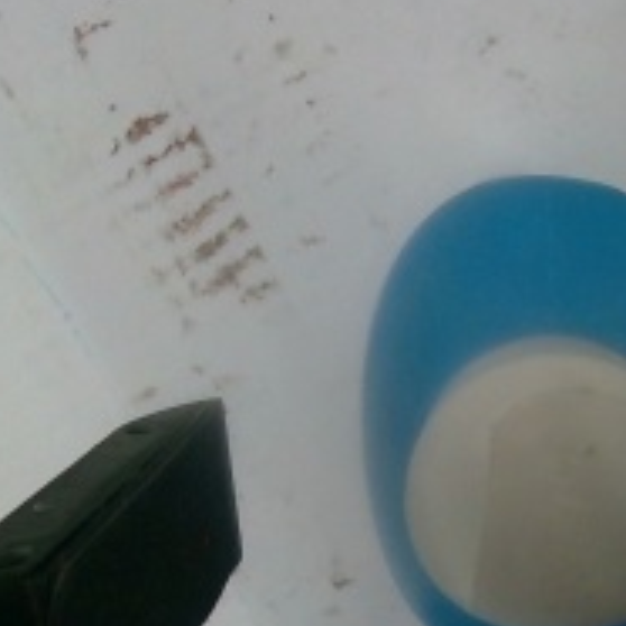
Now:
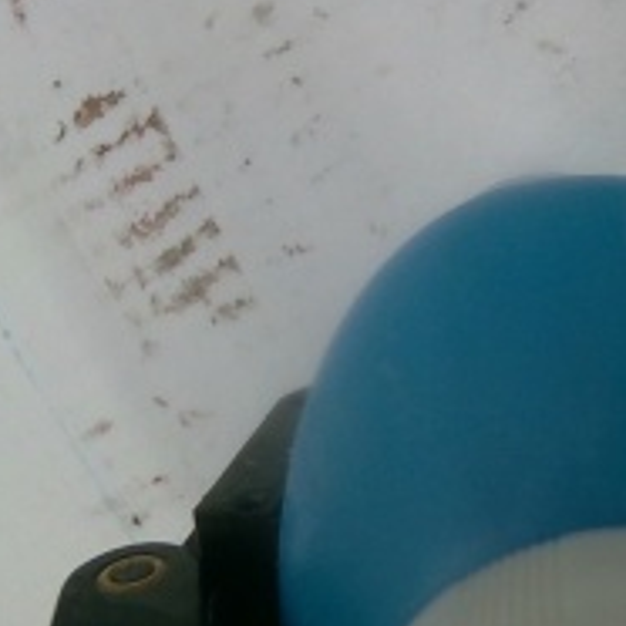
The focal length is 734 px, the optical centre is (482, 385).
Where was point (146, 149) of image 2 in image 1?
[186, 160]
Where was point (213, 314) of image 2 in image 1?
[243, 296]
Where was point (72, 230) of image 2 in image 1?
[124, 228]
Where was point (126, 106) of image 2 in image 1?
[169, 124]
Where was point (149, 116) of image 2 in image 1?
[189, 132]
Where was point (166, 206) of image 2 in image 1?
[203, 207]
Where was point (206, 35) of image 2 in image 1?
[236, 66]
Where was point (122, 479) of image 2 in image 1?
hidden
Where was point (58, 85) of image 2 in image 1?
[113, 109]
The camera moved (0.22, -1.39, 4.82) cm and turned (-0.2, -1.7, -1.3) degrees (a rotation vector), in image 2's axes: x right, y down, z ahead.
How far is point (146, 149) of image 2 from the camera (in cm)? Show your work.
Match in image 1: (186, 160)
Lens distortion: small
With the camera's turn undone = (186, 160) rotated by (0.2, 1.7, 1.3) degrees = (216, 153)
Shift in x = 216 - 146 = 70 px
Pixels from centre = 216 - 482 = -266 px
Depth = (focal length × move right - pixels from centre × move ahead) / shift = (734 × 0.22 - (-266) × 4.82) / 70 = (161.48 - (-1282.12)) / 70 = 1443.6 / 70 = 20.6 cm
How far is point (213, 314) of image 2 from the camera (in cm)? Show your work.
Match in image 1: (243, 296)
Lens distortion: small
With the camera's turn undone = (243, 296) rotated by (0.2, 1.7, 1.3) degrees = (269, 289)
Shift in x = 269 - 213 = 56 px
Pixels from centre = 269 - 482 = -213 px
Depth = (focal length × move right - pixels from centre × move ahead) / shift = (734 × 0.22 - (-213) × 4.82) / 56 = (161.48 - (-1026.66)) / 56 = 1188.14 / 56 = 21.2 cm
